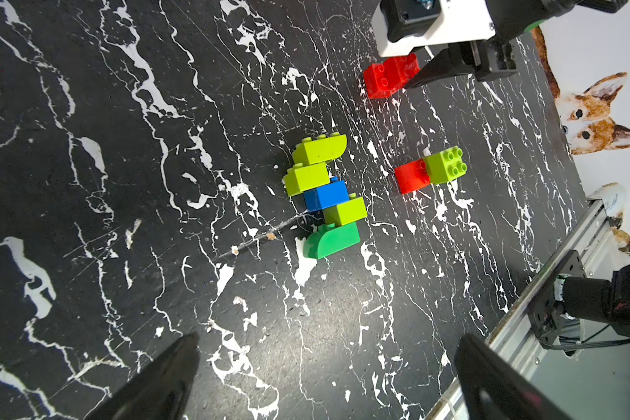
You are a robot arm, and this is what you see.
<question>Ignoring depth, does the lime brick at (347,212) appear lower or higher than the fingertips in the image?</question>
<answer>Higher.</answer>
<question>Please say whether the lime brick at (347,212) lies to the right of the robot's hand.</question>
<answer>Yes.</answer>
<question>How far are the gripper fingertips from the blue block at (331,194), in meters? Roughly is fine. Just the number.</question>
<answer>0.16</answer>
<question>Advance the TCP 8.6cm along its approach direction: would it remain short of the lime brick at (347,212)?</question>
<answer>Yes.</answer>
